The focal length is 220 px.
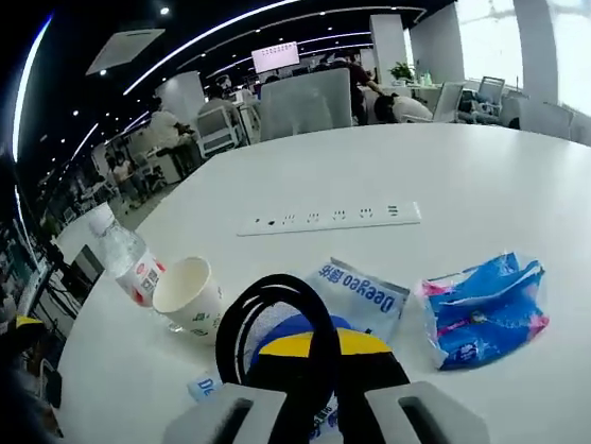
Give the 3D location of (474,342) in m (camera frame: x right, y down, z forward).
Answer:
(0.151, 0.103, 0.125)

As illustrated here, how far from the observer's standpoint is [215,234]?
0.426 meters

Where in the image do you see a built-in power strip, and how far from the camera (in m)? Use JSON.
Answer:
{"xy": [329, 220], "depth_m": 0.365}

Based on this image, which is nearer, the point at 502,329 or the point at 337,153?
the point at 502,329

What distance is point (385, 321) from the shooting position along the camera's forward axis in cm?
18.7

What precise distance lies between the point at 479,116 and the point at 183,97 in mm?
5682

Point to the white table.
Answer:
[514,184]

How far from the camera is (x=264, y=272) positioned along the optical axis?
1.008 feet

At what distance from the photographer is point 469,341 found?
0.129 meters

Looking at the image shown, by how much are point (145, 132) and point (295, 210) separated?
16.375ft

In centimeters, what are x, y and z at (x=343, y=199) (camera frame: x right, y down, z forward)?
(8.7, -4.2, 40.6)

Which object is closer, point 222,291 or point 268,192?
point 222,291

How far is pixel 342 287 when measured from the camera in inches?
8.91

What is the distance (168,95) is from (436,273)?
19.618 ft

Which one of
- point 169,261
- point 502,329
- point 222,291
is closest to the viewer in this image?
point 502,329

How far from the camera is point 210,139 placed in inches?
115.25

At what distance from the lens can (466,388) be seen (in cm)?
11.2

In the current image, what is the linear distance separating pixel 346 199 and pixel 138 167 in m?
5.026

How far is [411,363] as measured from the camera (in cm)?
15.4
